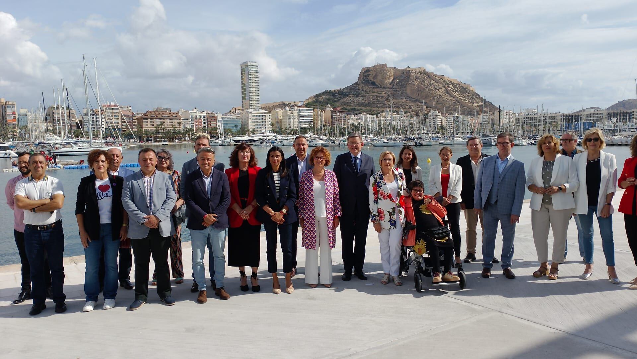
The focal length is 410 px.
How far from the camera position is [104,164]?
4590mm

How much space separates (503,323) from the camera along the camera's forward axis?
3.94m

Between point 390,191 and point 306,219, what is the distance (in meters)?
1.13

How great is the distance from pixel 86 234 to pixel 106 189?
0.52 meters

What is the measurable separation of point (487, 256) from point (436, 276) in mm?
932

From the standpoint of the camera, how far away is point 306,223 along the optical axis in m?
5.20

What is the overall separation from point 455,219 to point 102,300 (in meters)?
4.71

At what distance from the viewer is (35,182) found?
4438mm

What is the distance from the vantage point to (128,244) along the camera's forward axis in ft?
16.8

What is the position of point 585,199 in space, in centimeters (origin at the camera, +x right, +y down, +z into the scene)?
(334, 25, 510)

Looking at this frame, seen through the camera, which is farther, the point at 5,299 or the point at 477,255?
the point at 477,255

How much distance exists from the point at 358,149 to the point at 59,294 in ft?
12.8

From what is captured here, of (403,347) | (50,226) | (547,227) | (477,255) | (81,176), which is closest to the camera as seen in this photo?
(403,347)

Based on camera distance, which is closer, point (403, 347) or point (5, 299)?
point (403, 347)

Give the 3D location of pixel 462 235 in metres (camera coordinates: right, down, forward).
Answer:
(2.79, 1.08, 7.88)

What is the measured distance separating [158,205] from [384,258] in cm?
285

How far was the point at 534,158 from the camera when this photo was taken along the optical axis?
5355mm

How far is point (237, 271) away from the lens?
5957 millimetres

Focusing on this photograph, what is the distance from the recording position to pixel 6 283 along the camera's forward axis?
214 inches

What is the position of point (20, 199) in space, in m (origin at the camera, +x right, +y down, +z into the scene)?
(-3.11, 0.21, 4.25)

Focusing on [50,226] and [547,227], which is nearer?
[50,226]

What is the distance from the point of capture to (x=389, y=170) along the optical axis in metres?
5.17

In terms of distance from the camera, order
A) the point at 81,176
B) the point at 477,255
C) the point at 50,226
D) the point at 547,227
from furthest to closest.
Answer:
the point at 81,176 → the point at 477,255 → the point at 547,227 → the point at 50,226
